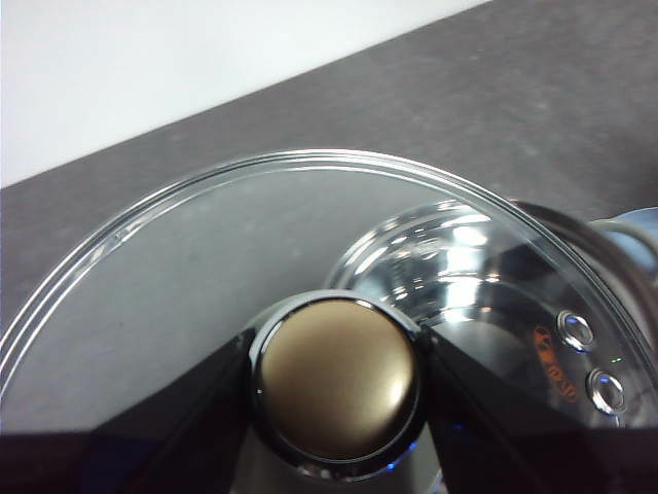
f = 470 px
farther of the point at (56, 319) and the knob at (338, 376): The point at (56, 319).
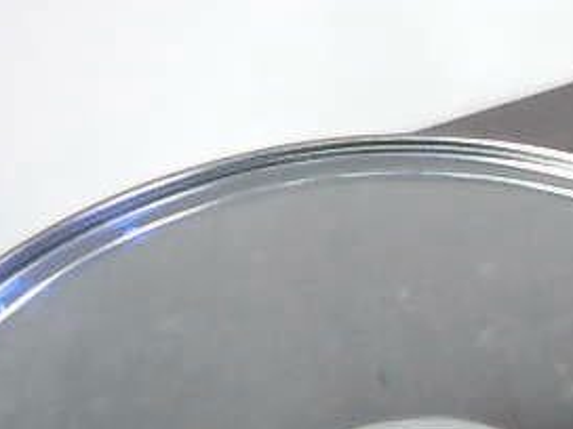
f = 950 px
farther of the point at (70, 244) and the point at (49, 396): The point at (49, 396).
